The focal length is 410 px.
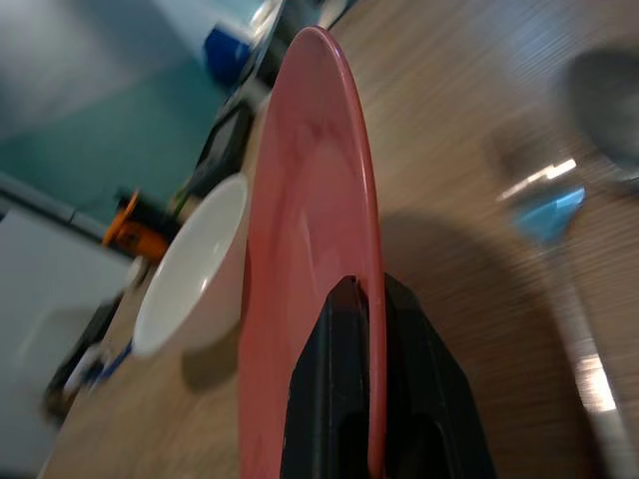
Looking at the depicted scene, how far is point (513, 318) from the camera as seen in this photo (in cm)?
14.1

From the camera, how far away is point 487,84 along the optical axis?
0.23 m

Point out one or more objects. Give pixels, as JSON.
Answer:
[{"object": "shiny spoon", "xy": [550, 205]}]

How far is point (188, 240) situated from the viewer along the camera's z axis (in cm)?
39.6

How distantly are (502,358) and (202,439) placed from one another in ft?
0.73

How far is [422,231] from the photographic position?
203mm

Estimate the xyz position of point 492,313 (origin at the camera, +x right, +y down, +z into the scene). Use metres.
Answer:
(0.064, 0.030, 0.149)

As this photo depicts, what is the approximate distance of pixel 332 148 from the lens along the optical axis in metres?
0.15

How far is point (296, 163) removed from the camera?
7.34 inches

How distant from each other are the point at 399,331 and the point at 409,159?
19.2 centimetres

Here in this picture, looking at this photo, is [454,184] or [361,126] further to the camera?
[454,184]

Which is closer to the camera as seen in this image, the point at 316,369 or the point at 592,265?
the point at 316,369

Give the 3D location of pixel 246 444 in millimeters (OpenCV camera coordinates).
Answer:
(-36, 103, 197)

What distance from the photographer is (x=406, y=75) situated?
324mm

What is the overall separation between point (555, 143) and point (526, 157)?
0.49 inches

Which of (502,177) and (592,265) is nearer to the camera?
(592,265)

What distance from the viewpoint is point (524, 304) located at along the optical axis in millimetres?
141

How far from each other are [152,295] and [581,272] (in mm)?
367
